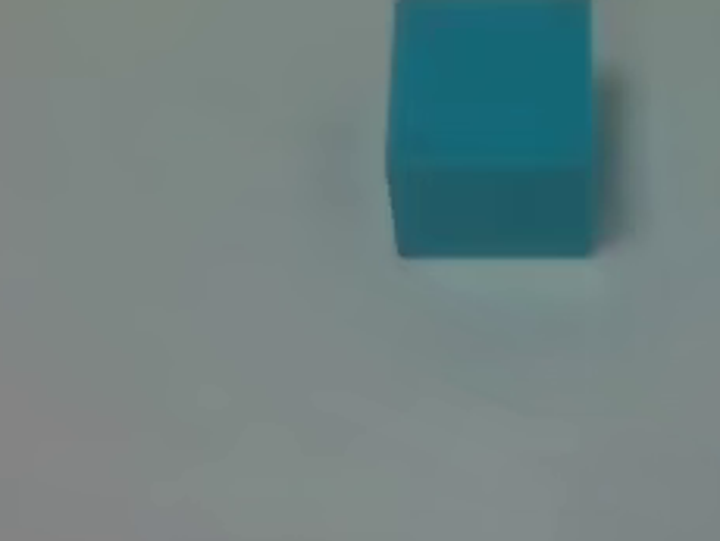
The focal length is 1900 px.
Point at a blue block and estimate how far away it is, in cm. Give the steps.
Location: (489, 67)
Endpoints: (389, 125), (596, 125)
Size in pixels = 596 − 389 = 207 px
Physical size ≈ 4.1 cm
Depth = focal length × physical size / size in pixels = 1900 × 4.1 / 207 = 37.6 cm
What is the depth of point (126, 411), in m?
0.38
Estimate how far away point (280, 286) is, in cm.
40.1
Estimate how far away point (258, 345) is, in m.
0.39
